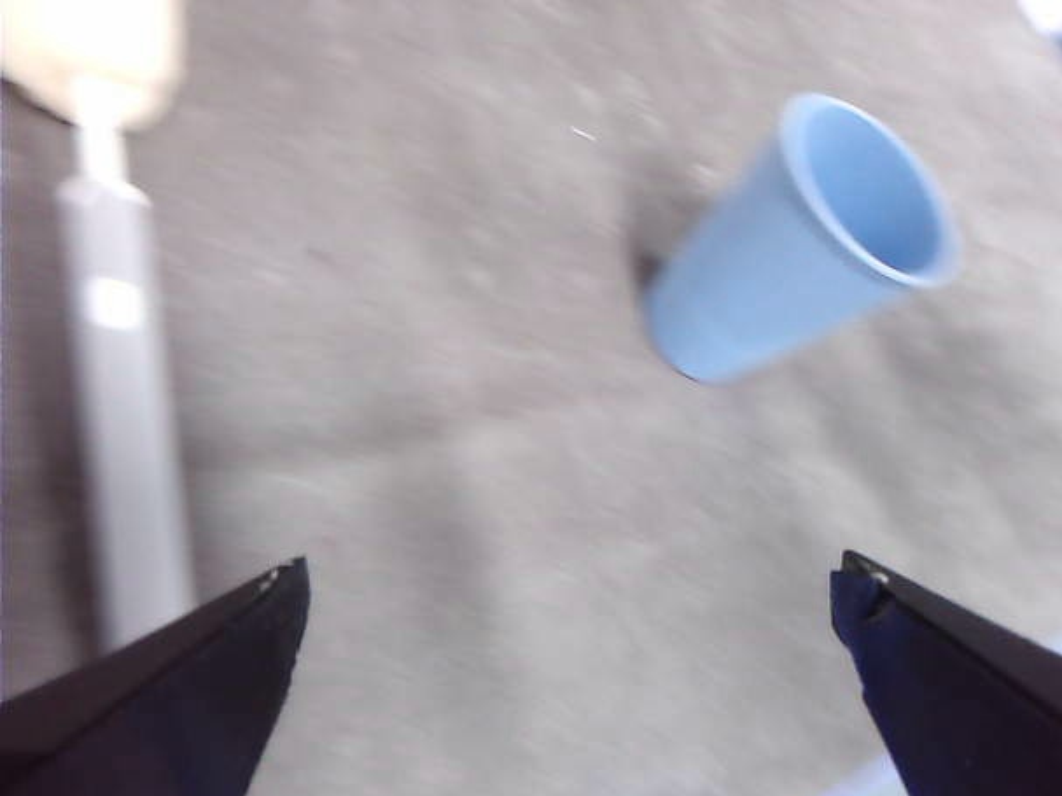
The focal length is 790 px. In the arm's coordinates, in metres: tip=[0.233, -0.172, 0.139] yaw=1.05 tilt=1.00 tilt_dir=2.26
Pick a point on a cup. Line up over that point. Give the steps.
Cup: at (833, 226)
Going straight down, the gripper lands at: (361, 722)
Offset right in the picture ~ 0.107 m
Offset up in the picture ~ 0.145 m
Picture right, in the arm's axes = (cos(yaw), sin(yaw)) = (cos(1.05), sin(1.05)) = (0.498, 0.867)
Picture up, in the arm's axes = (-sin(yaw), cos(yaw)) = (-0.867, 0.498)
Move = offset right * picture right + offset up * picture up = 0.107 * (0.498, 0.867) + 0.145 * (-0.867, 0.498) = (-0.072, 0.165) m
New position = tip + move = (0.233, -0.172) + (-0.072, 0.165) = (0.161, -0.007) m
Length of the move = sqrt((-0.072)**2 + 0.165**2) = 0.180 m
Lined up to begin with (within 0.02 m)? 0.180 >= 0.02, so no
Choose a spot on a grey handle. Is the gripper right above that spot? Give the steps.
Grey handle: at (133, 481)
Going straight down, the gripper lands at: (361, 722)
Offset right in the picture ~ -0.073 m
Offset up in the picture ~ 0.057 m
Picture right, in the arm's axes = (cos(yaw), sin(yaw)) = (cos(1.05), sin(1.05)) = (0.498, 0.867)
Picture up, in the arm's axes = (-sin(yaw), cos(yaw)) = (-0.867, 0.498)
Move = offset right * picture right + offset up * picture up = -0.073 * (0.498, 0.867) + 0.057 * (-0.867, 0.498) = (-0.086, -0.035) m
New position = tip + move = (0.233, -0.172) + (-0.086, -0.035) = (0.147, -0.207) m
Length of the move = sqrt((-0.086)**2 + (-0.035)**2) = 0.093 m
Lined up (within 0.02 m)? 0.093 >= 0.02, so no
